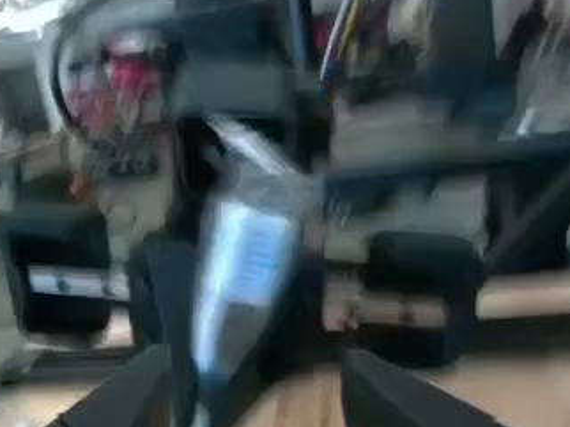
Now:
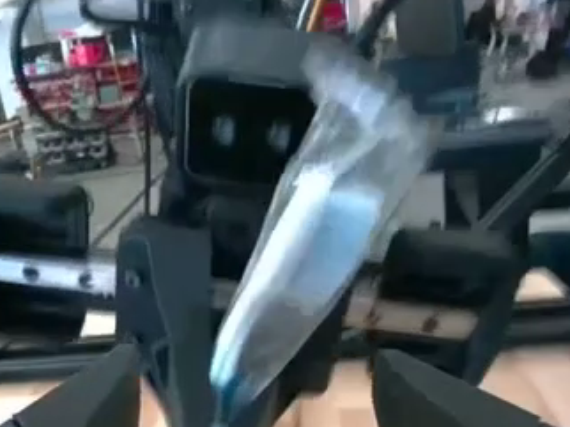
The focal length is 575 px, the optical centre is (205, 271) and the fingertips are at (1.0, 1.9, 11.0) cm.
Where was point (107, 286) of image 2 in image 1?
[125, 293]
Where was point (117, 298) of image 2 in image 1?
[132, 304]
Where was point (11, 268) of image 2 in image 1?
[46, 281]
